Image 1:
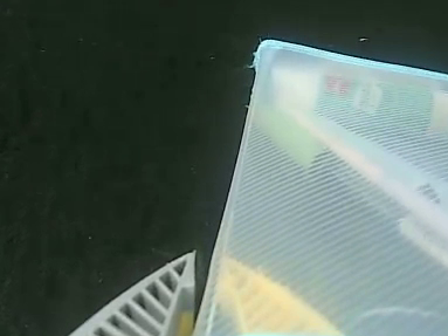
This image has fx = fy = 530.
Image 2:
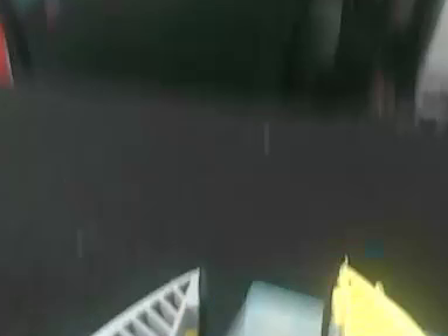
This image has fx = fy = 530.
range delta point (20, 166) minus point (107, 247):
9 cm
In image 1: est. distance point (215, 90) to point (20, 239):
12 cm
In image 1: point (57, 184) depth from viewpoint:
26 cm
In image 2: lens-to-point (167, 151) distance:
54 cm
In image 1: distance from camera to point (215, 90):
28 cm
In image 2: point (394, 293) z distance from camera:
39 cm
